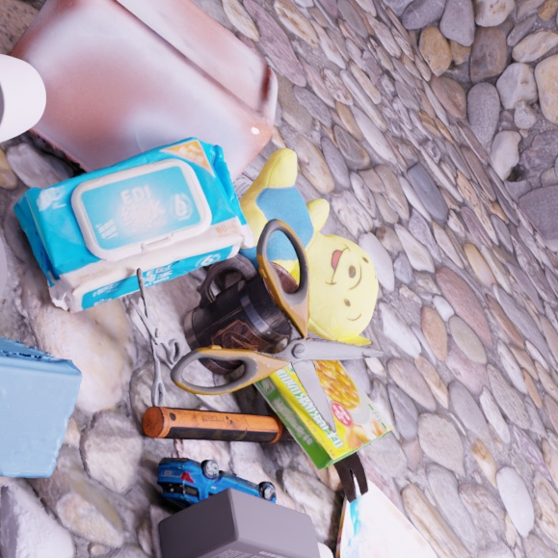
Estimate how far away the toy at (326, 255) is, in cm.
99.3
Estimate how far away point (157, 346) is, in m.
0.813
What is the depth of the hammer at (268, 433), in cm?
89.7
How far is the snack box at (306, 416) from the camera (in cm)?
96.2
